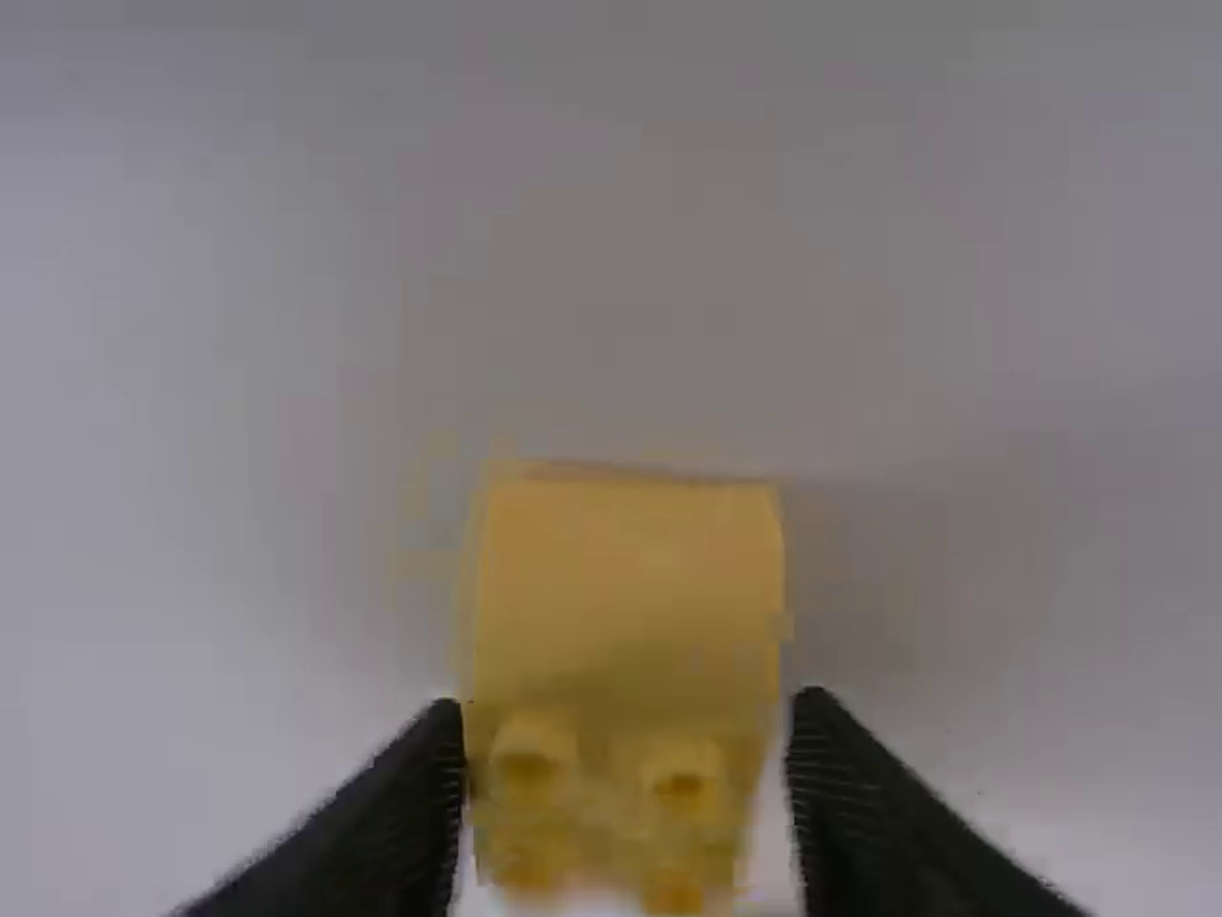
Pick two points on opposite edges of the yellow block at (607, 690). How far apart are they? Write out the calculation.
Actual span ~ 3.3 cm
Opposite edges: (465, 684), (778, 698)
Span in pixels = sqrt((778 - 465)**2 + (698 - 684)**2) = 313 px
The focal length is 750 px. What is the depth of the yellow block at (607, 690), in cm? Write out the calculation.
Depth = focal length * actual span / span in pixels = 750 * 3.3 / 313 = 7.9 cm
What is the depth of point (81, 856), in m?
0.14
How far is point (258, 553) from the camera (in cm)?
9.8
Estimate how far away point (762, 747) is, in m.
0.08
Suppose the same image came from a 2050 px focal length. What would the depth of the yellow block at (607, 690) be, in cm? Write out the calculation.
Depth = focal length * actual span / span in pixels = 2050 * 3.3 / 313 = 21.6 cm
